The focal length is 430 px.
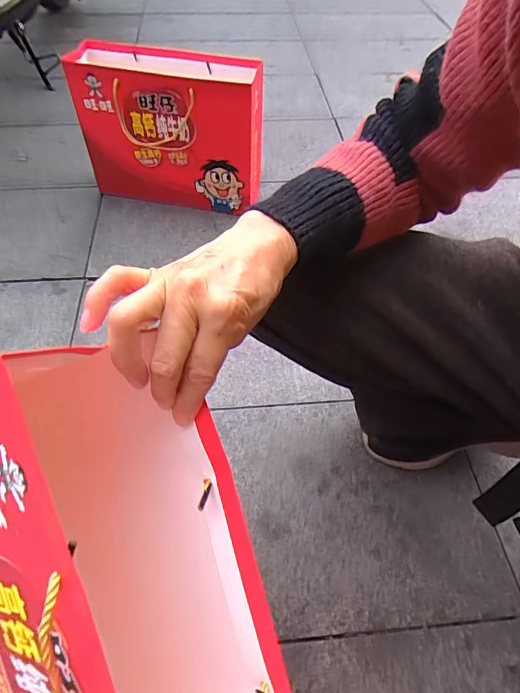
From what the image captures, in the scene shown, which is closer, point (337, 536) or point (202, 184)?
point (337, 536)

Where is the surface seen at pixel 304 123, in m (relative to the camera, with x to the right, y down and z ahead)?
(0.122, -0.613, 1.194)

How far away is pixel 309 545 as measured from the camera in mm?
551

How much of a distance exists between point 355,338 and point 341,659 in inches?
14.24

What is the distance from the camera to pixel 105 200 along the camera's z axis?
95.1 centimetres

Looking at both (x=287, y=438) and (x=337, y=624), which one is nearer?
(x=337, y=624)

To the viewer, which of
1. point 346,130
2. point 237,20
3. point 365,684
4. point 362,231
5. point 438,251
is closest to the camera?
point 362,231

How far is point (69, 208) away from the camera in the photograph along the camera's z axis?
3.217ft

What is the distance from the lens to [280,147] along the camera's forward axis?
113.6 centimetres

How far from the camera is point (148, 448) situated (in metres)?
0.304

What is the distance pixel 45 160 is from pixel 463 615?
3.984 feet

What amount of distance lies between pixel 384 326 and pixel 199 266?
0.624ft

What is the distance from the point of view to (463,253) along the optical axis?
1.293 feet

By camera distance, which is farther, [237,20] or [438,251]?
[237,20]

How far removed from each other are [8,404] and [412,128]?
1.091ft

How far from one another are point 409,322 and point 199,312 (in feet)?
0.679

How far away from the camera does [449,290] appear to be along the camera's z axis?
1.240 feet

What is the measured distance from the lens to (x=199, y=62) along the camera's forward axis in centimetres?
81.3

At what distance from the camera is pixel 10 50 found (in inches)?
48.82

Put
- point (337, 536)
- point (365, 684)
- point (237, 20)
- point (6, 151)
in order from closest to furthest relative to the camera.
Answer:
point (365, 684) < point (337, 536) < point (6, 151) < point (237, 20)

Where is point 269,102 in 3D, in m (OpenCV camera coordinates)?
(0.027, -0.683, 1.213)

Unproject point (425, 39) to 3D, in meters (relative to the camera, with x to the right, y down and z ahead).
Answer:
(0.588, -1.090, 1.542)

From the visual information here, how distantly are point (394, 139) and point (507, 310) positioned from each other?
0.576 ft
